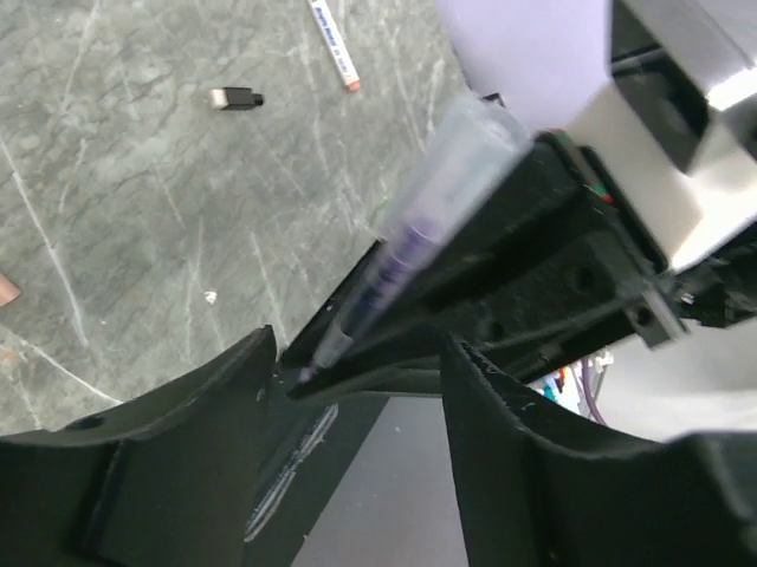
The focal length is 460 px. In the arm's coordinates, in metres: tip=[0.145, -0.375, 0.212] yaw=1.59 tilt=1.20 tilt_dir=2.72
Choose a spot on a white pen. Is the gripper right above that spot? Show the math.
White pen: at (340, 52)
Going straight down, the gripper lands at: (343, 341)
Offset right in the picture ≈ 0.146 m
Offset up in the picture ≈ 0.254 m
Picture right, in the arm's axes = (cos(yaw), sin(yaw)) = (cos(1.59), sin(1.59)) = (-0.019, 1.000)
Picture up, in the arm's axes = (-sin(yaw), cos(yaw)) = (-1.000, -0.019)
Move = offset right * picture right + offset up * picture up = 0.146 * (-0.019, 1.000) + 0.254 * (-1.000, -0.019) = (-0.257, 0.141) m
New position = tip + move = (0.145, -0.375) + (-0.257, 0.141) = (-0.112, -0.234) m
Distance to move = sqrt((-0.257)^2 + 0.141^2) = 0.293 m
Lined up (within 0.02 m)? 0.293 >= 0.02, so no
